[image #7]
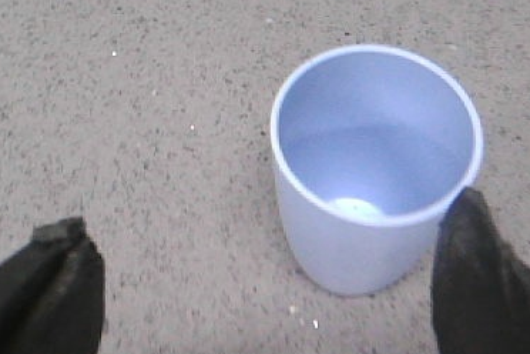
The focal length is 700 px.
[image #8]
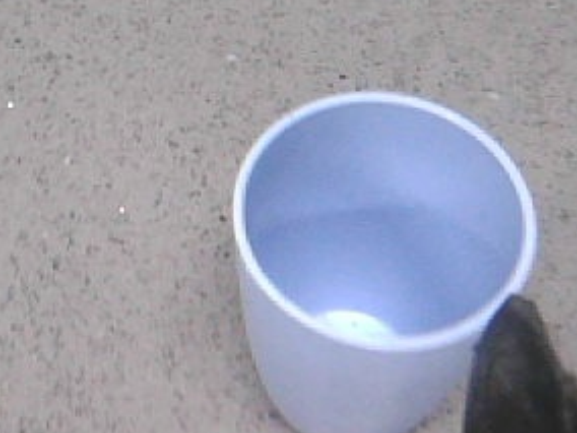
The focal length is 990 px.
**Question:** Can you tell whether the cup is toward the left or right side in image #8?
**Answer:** right

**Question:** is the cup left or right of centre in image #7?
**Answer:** right

